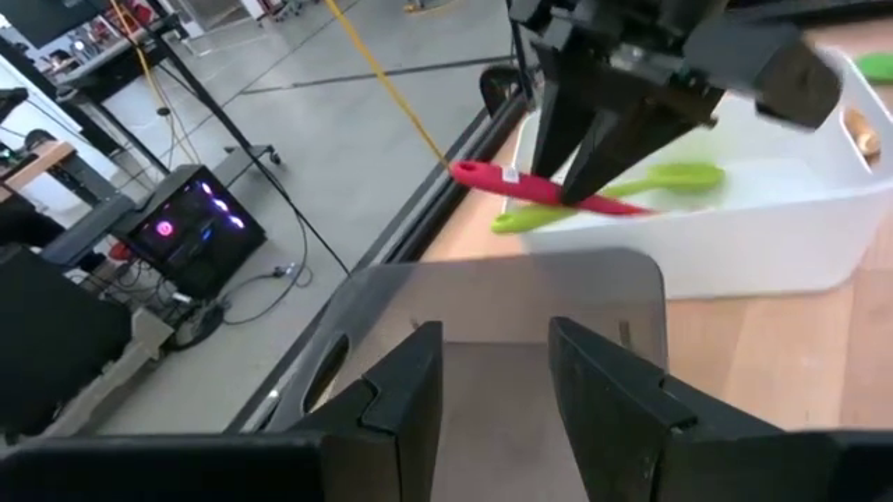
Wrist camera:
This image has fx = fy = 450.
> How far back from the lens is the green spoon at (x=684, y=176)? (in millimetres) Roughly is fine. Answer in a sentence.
The range from the camera to the green spoon at (x=684, y=176) is 321 mm.
